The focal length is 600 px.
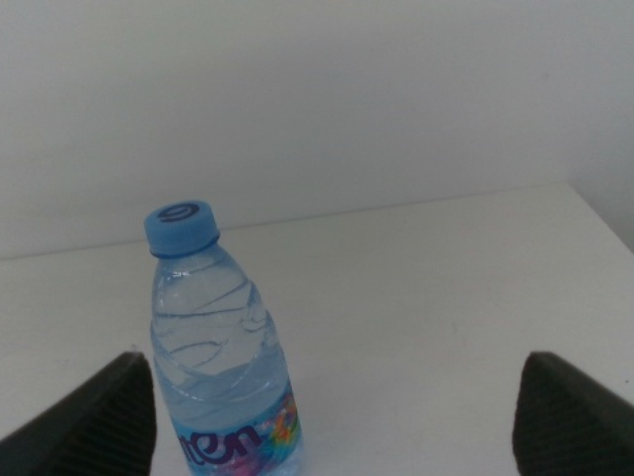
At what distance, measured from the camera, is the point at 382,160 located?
0.646m

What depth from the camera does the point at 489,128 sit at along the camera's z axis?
0.628 meters

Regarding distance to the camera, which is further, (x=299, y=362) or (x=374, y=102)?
(x=374, y=102)

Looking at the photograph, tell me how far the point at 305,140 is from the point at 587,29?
0.959 ft

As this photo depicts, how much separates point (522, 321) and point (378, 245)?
0.571 ft

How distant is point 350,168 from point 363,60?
0.378ft

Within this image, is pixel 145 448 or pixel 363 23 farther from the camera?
pixel 363 23

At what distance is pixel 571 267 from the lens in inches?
19.73

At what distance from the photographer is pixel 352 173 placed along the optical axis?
2.141 feet

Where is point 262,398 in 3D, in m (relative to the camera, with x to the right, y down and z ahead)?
(-0.027, 0.079, 0.293)

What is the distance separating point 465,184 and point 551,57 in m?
0.150

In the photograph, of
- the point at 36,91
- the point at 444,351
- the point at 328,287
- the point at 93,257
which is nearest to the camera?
the point at 444,351

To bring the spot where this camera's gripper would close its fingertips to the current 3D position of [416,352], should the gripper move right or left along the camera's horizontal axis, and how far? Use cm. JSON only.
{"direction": "right", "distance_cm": 6.6}

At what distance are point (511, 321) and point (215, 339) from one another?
252 mm

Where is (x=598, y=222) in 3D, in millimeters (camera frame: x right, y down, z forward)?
(263, -14, 566)

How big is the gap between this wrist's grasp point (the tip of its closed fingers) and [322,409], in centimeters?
27.6

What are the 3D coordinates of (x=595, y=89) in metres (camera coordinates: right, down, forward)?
(0.278, -0.149, 0.607)

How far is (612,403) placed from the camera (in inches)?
3.72

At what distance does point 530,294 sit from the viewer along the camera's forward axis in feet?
1.557

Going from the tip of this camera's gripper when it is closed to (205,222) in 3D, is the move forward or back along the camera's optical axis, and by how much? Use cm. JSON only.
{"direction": "forward", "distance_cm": 15.1}

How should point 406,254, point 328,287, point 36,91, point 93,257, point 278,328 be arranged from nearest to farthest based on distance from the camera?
point 278,328 → point 328,287 → point 406,254 → point 36,91 → point 93,257

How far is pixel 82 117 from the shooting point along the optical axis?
2.055 feet

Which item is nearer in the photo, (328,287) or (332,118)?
(328,287)

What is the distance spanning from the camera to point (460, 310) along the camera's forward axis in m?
0.465

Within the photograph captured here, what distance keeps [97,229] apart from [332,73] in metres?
0.322

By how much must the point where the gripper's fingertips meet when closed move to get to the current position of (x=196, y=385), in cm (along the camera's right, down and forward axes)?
(-6.1, 3.8, 16.2)

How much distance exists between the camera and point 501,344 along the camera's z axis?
42.3cm
